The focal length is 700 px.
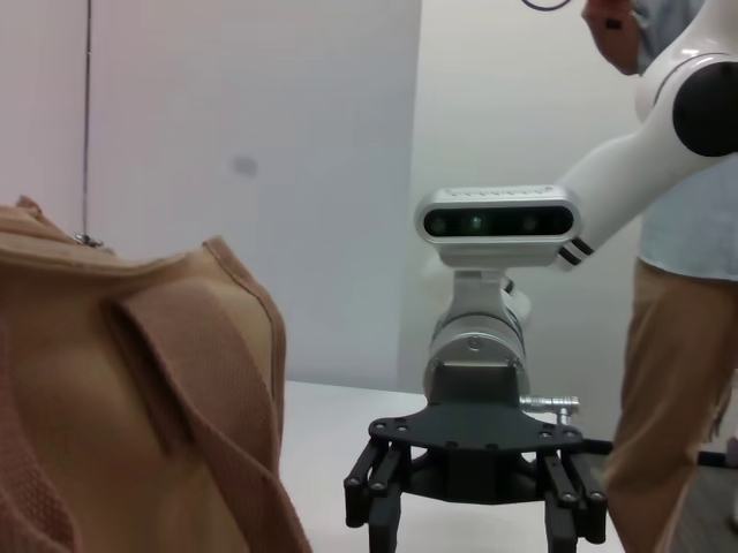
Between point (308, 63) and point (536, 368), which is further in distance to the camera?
point (536, 368)

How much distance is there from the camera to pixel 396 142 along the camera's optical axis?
912 millimetres

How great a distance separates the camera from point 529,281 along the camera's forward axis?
224.1cm

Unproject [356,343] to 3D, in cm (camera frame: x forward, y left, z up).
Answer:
(96.3, 0.6, -8.9)

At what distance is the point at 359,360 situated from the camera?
0.965 m

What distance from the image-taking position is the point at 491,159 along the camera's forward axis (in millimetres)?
1981

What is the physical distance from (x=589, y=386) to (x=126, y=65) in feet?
6.025

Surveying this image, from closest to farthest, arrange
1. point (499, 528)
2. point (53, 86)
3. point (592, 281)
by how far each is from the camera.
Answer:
point (499, 528)
point (53, 86)
point (592, 281)

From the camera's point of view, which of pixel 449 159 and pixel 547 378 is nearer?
pixel 449 159

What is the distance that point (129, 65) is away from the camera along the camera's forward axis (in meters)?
0.899

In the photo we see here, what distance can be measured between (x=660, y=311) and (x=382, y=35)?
0.610m

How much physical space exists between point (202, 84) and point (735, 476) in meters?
2.234

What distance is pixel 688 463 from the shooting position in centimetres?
115.3

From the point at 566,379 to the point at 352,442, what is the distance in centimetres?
167.6

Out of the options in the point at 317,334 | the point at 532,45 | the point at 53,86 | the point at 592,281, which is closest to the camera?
the point at 53,86

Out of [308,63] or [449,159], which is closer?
[308,63]

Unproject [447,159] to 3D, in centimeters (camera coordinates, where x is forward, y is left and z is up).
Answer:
(200.2, -24.7, 34.3)

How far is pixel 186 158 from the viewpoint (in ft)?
3.042

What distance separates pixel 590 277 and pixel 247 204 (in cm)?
155.6

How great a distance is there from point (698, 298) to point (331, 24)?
672 millimetres

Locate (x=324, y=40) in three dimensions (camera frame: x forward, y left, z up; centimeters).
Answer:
(88.4, 4.6, 30.0)

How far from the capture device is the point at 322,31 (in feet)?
2.892

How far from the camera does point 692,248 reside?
1.052m
